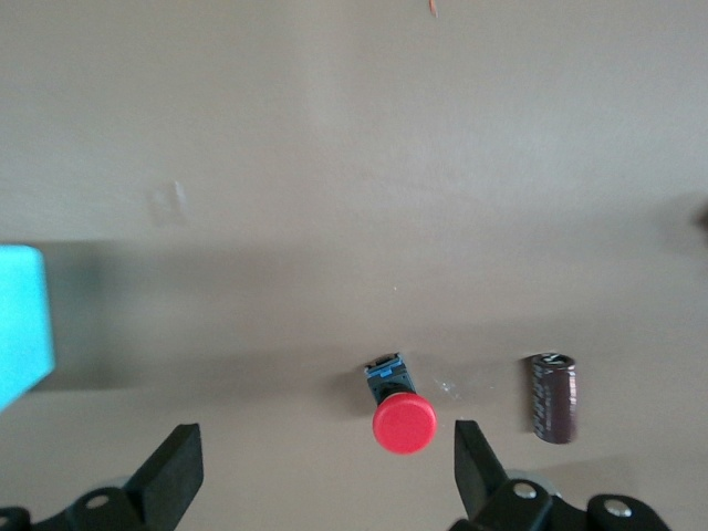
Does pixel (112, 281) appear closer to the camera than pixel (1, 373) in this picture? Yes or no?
No

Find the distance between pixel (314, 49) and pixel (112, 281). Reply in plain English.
Around 21.7 cm.

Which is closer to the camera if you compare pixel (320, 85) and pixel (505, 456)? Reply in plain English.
pixel (320, 85)

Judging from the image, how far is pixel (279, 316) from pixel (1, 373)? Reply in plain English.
I get 17.2 cm.

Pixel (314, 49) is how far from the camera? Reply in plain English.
The depth is 29.1 cm.

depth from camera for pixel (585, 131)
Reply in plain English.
The camera is 30.9 cm from pixel (585, 131).

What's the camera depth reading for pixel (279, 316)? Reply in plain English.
I'd estimate 31.6 cm.

